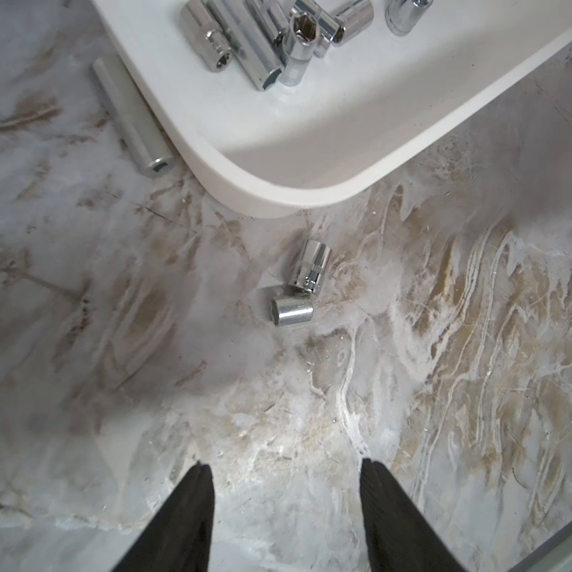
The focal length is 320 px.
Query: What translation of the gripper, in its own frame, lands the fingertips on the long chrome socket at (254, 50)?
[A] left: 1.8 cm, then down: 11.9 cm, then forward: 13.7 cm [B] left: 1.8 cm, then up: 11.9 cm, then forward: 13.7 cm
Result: [B]
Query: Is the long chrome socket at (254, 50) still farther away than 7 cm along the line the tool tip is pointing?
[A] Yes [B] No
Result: [A]
